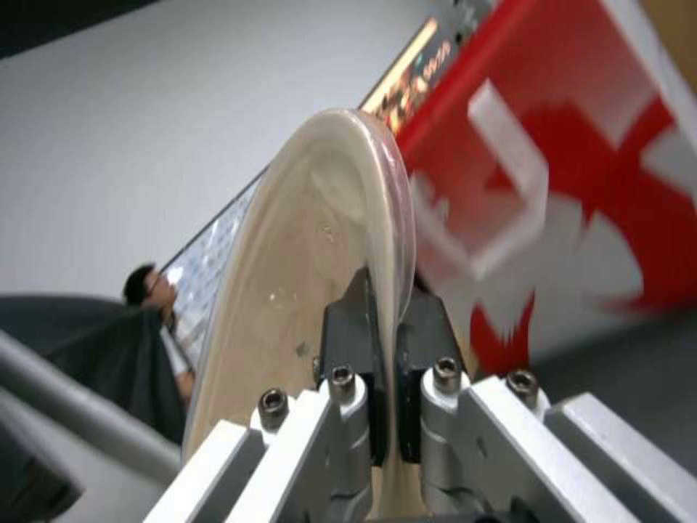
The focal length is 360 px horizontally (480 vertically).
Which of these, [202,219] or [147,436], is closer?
[147,436]

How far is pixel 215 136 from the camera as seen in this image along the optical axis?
2832 millimetres

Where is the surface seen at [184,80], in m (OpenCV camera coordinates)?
(-1.319, -1.136, 2.834)

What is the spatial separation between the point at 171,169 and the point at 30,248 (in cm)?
90.6

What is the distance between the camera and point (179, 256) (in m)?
2.34

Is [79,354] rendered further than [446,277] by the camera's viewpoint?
Yes

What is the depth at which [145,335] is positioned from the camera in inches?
44.73

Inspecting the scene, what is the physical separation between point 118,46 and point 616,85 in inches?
129.44

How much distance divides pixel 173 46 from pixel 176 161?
0.81 meters

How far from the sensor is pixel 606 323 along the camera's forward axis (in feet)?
1.21

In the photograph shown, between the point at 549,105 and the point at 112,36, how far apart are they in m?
3.30

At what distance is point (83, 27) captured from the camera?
8.389 feet

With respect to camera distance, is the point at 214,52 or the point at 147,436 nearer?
the point at 147,436

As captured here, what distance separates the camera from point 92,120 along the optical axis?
7.990ft

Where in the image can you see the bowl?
(306,262)

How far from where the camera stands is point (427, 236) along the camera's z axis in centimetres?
42.9

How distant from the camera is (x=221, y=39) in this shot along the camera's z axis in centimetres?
310.2

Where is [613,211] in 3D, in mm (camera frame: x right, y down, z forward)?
(244, -39, 323)
